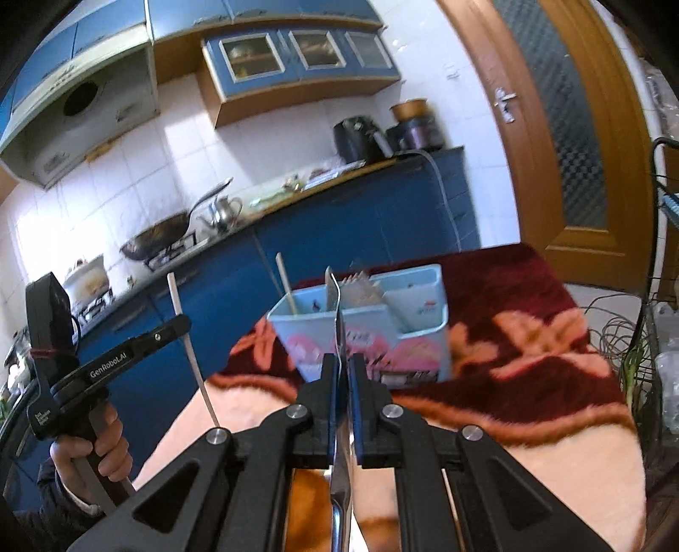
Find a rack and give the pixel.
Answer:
[637,339]

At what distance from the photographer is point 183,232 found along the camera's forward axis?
0.838 m

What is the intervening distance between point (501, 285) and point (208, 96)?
1.354 meters

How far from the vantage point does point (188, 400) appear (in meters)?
0.728

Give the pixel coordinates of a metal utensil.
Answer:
[337,314]

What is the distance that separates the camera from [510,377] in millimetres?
208

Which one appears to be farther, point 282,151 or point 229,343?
point 282,151

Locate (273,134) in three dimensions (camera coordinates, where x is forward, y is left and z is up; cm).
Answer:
(116.6, 35.4, 85.5)

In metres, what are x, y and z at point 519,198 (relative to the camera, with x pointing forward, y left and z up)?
(1.040, -0.919, 0.495)

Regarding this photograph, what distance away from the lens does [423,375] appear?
253 millimetres

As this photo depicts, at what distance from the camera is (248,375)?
0.378 m

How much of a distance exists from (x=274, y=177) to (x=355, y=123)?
0.496 metres

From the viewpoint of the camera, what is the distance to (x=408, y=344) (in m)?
0.237

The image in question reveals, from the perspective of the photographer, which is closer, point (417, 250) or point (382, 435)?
point (382, 435)

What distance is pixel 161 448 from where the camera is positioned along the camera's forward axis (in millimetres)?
280

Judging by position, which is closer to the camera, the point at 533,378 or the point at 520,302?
the point at 533,378

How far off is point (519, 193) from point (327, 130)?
1123 mm

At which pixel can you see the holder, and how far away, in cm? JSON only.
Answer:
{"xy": [361, 327], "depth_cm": 24.1}

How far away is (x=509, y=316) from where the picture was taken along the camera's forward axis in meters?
0.284

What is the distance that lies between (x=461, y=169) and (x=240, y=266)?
4.229 feet

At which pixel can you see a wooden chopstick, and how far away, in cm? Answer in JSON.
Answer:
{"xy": [285, 283], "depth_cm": 32.6}
